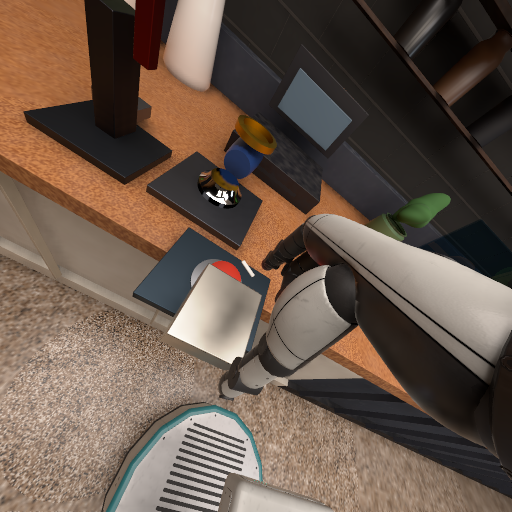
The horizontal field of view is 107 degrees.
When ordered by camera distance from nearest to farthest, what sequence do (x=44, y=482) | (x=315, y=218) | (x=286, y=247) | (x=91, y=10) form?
(x=315, y=218) < (x=286, y=247) < (x=91, y=10) < (x=44, y=482)

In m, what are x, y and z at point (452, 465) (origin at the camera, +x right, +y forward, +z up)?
(1.721, 1.647, -1.835)

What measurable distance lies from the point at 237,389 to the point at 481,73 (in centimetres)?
198.6

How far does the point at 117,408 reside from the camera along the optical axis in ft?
3.041

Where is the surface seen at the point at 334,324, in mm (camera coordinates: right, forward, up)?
(40, 96, -35)

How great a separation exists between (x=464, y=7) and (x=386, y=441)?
319.6 cm

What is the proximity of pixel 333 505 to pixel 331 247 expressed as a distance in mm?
2005

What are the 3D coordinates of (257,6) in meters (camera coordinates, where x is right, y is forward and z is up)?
(0.011, 1.345, 1.785)

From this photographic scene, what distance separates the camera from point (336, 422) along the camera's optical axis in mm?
1506

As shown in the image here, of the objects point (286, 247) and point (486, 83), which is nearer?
point (286, 247)

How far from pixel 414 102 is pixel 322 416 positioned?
2.551 m

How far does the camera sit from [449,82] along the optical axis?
1.149 metres

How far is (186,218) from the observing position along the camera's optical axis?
0.510 metres

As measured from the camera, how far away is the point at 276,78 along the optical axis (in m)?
0.951

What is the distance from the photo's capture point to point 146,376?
3.414ft

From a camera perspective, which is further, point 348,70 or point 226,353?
point 348,70

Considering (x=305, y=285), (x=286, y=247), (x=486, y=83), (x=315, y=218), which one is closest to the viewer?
(x=305, y=285)

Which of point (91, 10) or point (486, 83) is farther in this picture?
point (486, 83)

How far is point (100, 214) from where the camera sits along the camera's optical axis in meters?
0.402

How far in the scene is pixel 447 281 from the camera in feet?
0.215

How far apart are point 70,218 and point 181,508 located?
3.736ft

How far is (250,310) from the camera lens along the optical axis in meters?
0.279

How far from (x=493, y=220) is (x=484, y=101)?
1167 millimetres
